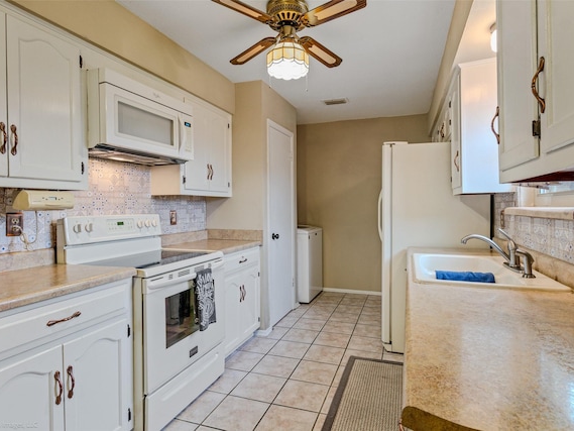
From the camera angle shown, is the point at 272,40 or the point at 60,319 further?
the point at 272,40

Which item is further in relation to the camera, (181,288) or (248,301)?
(248,301)

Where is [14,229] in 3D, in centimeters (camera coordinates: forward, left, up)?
(170, 138, -7)

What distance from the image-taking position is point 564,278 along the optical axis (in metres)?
1.32

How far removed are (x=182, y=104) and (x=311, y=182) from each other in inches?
106

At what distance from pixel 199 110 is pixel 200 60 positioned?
40 cm

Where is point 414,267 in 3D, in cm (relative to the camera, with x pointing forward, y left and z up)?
(177, -68, -28)

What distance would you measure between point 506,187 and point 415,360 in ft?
5.58

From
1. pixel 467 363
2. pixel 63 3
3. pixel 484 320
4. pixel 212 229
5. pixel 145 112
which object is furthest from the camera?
pixel 212 229

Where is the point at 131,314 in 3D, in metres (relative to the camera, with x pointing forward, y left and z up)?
(1.72, 0.80, -0.51)

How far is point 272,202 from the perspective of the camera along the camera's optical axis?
10.9 ft

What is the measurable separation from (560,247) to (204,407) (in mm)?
2057

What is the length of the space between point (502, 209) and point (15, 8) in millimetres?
2947

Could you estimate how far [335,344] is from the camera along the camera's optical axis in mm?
2931

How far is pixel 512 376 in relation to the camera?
25.0 inches

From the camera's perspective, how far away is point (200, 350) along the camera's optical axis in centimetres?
214

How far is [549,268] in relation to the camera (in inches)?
57.6

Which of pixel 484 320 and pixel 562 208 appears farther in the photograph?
pixel 562 208

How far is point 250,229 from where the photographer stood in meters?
3.17

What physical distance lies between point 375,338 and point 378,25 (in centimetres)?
256

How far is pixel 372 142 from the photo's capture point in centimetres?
450

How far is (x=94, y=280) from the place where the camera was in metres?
1.48

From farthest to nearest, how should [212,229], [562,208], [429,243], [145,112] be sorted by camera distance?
[212,229], [429,243], [145,112], [562,208]
